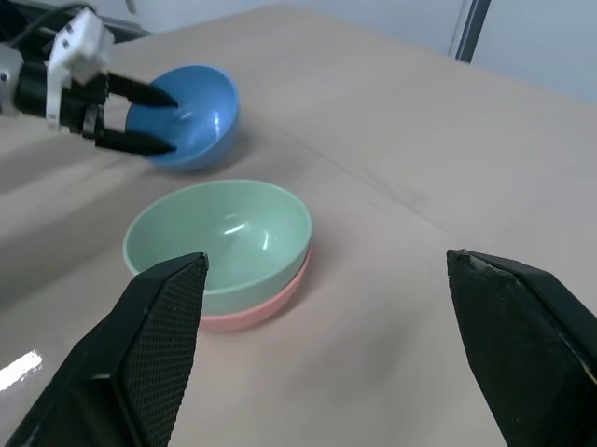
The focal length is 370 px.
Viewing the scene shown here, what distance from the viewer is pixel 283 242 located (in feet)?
1.026

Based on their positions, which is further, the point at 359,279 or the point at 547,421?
the point at 359,279

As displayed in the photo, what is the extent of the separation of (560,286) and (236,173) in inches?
14.88

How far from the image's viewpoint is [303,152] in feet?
1.485

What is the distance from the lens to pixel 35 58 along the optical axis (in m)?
0.316

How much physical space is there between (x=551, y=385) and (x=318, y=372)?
0.711 feet

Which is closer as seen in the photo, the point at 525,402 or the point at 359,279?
the point at 525,402

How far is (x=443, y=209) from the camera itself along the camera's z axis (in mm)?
384

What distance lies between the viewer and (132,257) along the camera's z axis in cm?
25.1

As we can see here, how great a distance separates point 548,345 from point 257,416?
8.62 inches

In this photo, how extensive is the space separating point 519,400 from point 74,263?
0.360 metres

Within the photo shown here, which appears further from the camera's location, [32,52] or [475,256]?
[32,52]

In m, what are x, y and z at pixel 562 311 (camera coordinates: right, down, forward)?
(0.047, 0.015, 0.063)

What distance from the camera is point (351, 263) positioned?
0.331m

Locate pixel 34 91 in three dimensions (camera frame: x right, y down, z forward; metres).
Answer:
(-0.223, -0.113, 0.313)

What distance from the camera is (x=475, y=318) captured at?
0.276ft

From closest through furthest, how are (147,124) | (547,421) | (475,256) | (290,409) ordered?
(547,421)
(475,256)
(290,409)
(147,124)

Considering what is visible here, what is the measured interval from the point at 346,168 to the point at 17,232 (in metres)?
0.351

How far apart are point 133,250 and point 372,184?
25.9 centimetres

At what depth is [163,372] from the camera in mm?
70

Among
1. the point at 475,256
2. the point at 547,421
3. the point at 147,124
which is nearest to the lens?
the point at 547,421

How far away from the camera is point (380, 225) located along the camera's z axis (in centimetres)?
36.6

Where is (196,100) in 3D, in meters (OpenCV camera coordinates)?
(-0.115, -0.146, 0.435)
